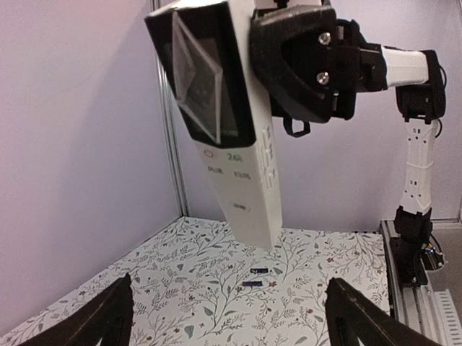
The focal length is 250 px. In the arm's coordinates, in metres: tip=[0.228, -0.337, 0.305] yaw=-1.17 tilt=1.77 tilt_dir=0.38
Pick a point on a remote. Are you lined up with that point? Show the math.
Remote: pixel (238, 180)
Where the gripper would land if lowered vertically: (229, 294)
Error right in the image: about 0.008 m
Error up in the image: about 0.025 m
Image right, in the arm's axes = (cos(yaw), sin(yaw)) = (cos(-1.17), sin(-1.17)) = (0.390, -0.921)
Image up, in the arm's axes = (-sin(yaw), cos(yaw)) = (0.921, 0.390)
Move = error right * image right + error up * image up = 0.008 * (0.390, -0.921) + 0.025 * (0.921, 0.390) = (0.026, 0.002) m
Goal = tip + move = (0.228, -0.337) + (0.026, 0.002) = (0.254, -0.335) m
Length of the move = sqrt(0.026^2 + 0.002^2) = 0.026 m
Lined up (within 0.02 m)? 0.026 >= 0.02, so no
